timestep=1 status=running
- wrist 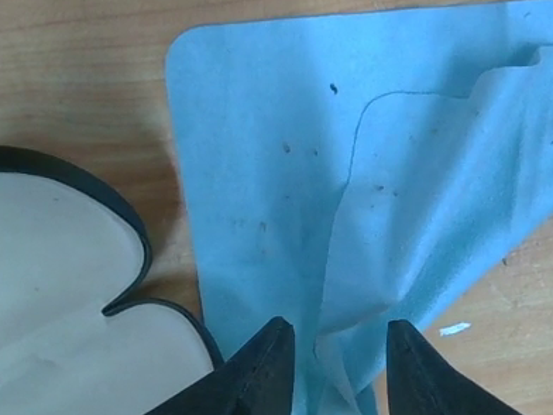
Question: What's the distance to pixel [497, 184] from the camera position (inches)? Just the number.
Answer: 5.9

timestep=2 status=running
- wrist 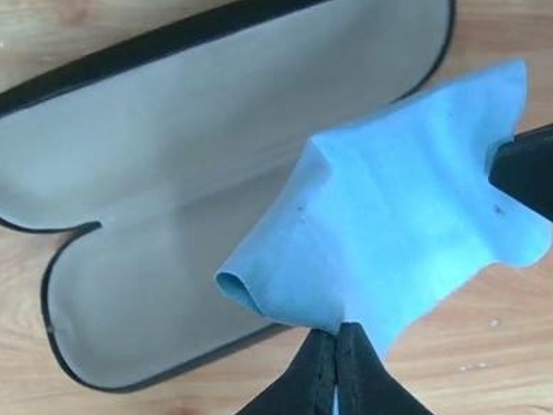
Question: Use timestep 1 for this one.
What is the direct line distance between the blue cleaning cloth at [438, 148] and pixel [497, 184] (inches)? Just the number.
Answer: 0.7

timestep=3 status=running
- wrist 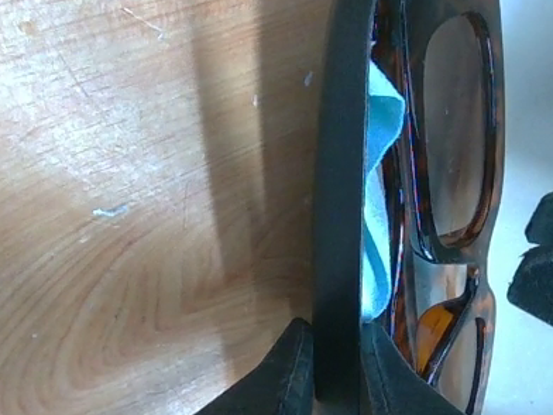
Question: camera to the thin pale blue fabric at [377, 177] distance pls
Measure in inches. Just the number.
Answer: 4.9

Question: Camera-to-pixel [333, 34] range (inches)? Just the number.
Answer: 4.6

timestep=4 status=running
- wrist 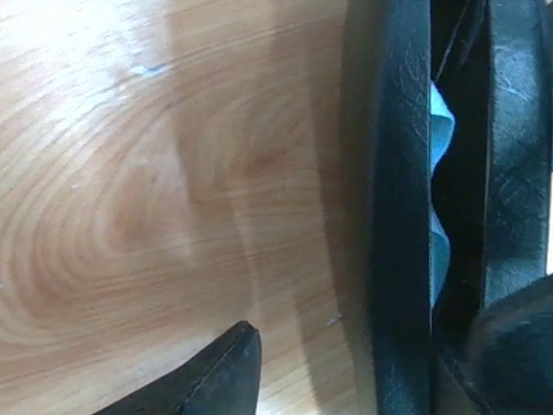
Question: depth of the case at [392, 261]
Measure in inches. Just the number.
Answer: 4.3

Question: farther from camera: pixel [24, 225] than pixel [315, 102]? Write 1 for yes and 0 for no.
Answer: 0

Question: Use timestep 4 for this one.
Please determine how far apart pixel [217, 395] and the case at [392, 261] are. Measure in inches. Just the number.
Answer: 1.5

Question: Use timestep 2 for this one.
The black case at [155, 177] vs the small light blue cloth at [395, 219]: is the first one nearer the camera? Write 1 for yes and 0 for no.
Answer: 0

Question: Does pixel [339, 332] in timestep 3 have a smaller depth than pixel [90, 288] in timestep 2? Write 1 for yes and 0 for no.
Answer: 1

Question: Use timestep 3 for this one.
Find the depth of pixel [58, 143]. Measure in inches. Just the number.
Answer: 4.4

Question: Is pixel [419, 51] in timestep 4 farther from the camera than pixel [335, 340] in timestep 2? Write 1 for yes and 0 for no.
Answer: 0

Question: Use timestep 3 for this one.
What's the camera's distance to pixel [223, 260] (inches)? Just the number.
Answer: 5.5

